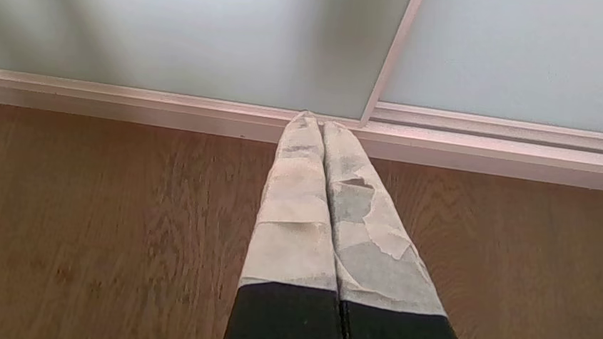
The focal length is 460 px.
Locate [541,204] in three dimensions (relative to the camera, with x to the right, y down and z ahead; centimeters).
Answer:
(42.6, 6.3, 83.5)

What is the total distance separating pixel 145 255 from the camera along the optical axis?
0.702 m

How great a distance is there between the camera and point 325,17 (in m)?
0.530

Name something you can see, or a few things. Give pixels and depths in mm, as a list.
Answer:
- bottom rail (102, 98): 740 mm

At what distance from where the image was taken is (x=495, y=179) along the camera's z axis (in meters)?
0.838

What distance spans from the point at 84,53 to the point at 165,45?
0.449 ft

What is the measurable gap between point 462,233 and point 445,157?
5.16 inches

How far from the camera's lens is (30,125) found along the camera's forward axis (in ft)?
2.504

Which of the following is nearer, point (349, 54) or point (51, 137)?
point (349, 54)

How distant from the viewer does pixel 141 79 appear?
0.699 metres

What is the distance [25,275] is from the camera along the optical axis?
666 millimetres

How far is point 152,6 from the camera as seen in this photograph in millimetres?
539

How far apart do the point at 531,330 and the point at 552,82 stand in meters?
0.402

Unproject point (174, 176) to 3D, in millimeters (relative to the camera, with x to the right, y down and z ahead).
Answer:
(-214, 13, 760)

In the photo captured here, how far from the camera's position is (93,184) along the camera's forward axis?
0.736m

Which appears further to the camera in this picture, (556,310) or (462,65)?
(556,310)

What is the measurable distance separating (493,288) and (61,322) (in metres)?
0.673
